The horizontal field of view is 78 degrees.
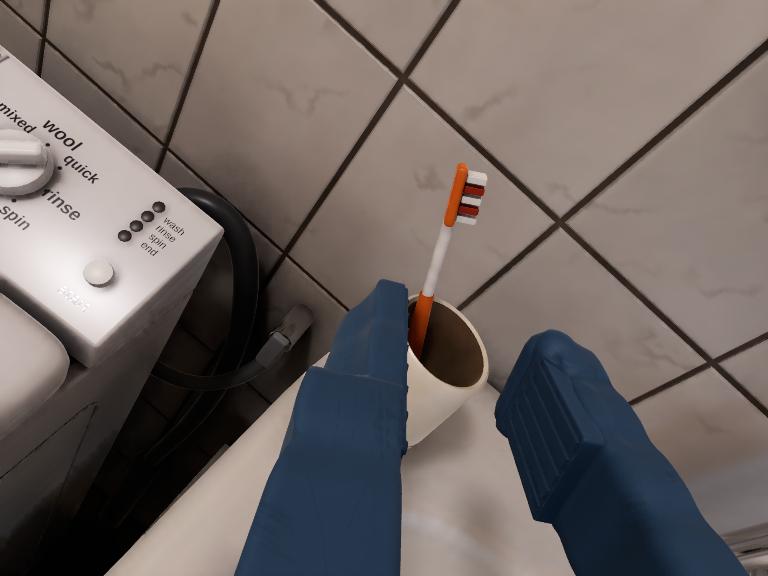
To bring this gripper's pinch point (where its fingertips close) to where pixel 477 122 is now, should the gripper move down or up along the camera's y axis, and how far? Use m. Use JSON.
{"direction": "up", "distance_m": 0.128}

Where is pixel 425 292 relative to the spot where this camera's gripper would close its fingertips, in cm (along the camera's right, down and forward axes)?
(1.8, -1.1, 10.3)

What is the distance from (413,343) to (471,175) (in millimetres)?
100

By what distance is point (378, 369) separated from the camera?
100mm

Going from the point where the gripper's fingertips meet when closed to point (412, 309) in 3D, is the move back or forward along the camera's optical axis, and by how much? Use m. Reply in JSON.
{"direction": "forward", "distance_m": 0.132}

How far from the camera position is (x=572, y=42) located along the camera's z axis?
285mm

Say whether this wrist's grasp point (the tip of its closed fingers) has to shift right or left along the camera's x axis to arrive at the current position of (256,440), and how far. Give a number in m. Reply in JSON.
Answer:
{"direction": "left", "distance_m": 0.078}

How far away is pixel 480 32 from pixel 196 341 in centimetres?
46.2

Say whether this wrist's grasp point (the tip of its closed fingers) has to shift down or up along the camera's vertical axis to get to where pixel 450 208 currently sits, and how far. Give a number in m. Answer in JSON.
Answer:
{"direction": "up", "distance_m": 0.051}

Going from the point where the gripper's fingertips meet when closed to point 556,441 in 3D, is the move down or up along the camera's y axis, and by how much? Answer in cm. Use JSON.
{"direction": "down", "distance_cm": 2.3}

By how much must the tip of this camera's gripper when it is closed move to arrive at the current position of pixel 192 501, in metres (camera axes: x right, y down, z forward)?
(-0.101, 0.094, 0.087)

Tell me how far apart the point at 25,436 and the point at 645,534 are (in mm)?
343

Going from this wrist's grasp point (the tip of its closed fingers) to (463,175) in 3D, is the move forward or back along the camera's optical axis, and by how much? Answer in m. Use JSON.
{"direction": "forward", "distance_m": 0.066}

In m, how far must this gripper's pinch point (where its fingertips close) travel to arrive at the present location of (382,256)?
0.26

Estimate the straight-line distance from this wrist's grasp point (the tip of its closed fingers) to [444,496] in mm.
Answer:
218

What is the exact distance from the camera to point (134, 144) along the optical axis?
1.518 ft

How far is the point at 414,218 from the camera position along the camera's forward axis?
1.251ft

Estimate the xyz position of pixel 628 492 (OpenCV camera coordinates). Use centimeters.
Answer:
(4.9, 4.1, 9.3)

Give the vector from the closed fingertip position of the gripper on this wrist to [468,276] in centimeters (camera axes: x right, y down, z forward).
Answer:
(6.5, -2.3, 23.7)

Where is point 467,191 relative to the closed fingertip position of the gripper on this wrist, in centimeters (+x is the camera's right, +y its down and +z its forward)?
(3.5, -5.9, 7.1)
